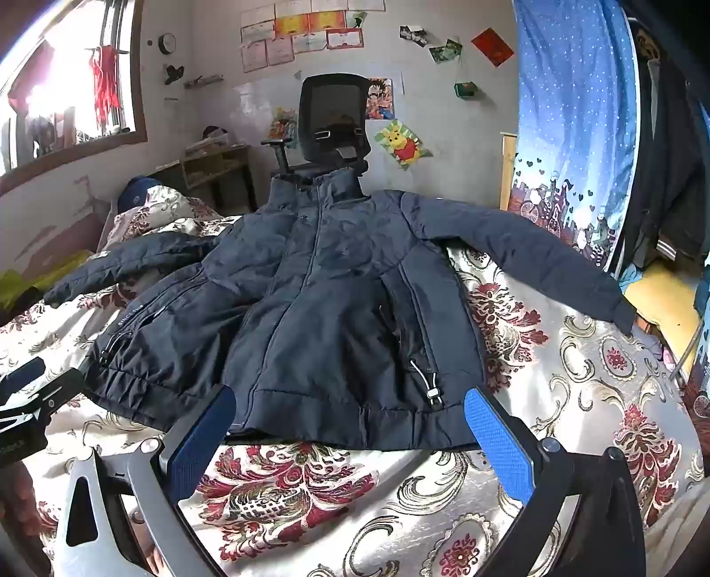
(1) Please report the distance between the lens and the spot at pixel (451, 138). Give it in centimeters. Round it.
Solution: Roughly 184 cm from the viewpoint.
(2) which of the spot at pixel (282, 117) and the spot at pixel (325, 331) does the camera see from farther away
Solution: The spot at pixel (282, 117) is the more distant one.
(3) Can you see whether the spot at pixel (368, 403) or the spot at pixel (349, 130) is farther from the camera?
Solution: The spot at pixel (349, 130).
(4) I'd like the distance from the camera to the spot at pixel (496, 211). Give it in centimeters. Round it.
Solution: Looks like 43 cm.
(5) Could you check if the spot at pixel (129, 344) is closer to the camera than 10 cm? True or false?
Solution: False
